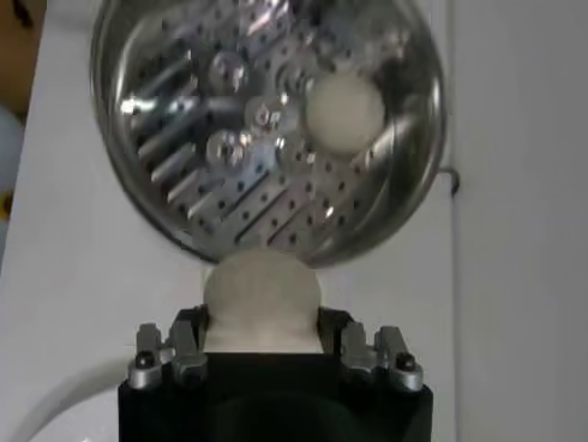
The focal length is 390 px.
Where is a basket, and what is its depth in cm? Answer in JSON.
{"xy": [216, 121], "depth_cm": 36.4}
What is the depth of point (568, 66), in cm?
43.4
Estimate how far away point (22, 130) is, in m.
0.965
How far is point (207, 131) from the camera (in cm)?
36.0
